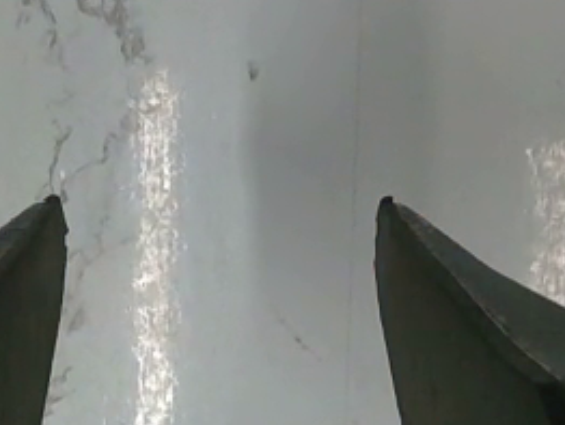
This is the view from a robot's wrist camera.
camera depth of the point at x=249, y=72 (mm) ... 217
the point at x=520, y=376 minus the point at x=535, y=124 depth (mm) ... -129
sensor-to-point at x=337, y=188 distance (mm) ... 220
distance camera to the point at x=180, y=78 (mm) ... 220
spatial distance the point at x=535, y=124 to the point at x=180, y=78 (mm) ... 91
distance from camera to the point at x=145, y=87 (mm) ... 221
